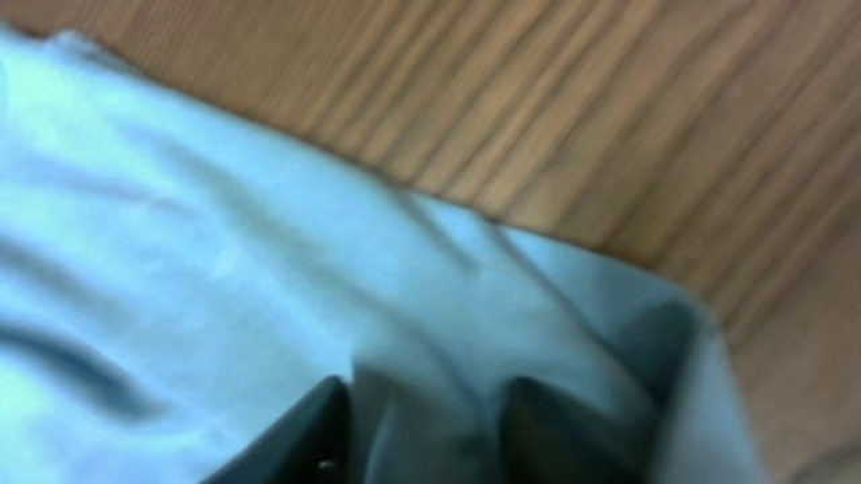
> Check the distance from my fingertips to the garment at pixel 225,273. Measure in inches. Round it. Format: JSON
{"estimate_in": 2}
